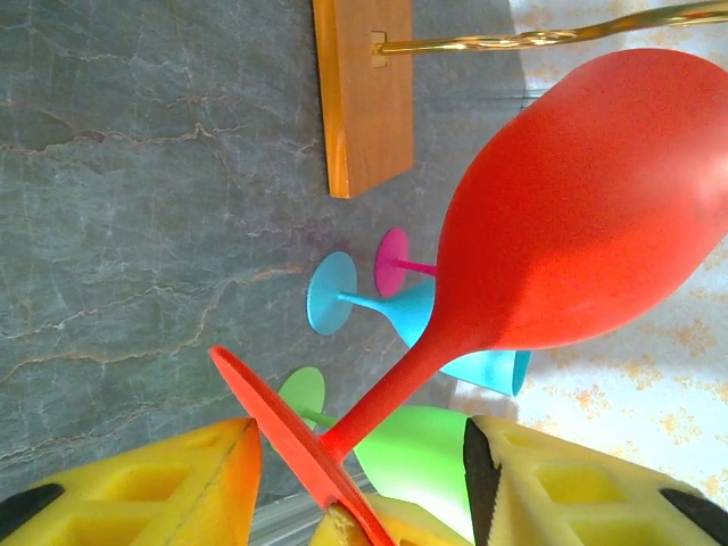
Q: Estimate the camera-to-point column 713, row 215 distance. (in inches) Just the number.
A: 5.0
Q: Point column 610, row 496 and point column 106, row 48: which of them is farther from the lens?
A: point column 106, row 48
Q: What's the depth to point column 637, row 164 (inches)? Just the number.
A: 4.9
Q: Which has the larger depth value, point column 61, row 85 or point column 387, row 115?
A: point column 387, row 115
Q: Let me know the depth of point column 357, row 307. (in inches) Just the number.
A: 17.3
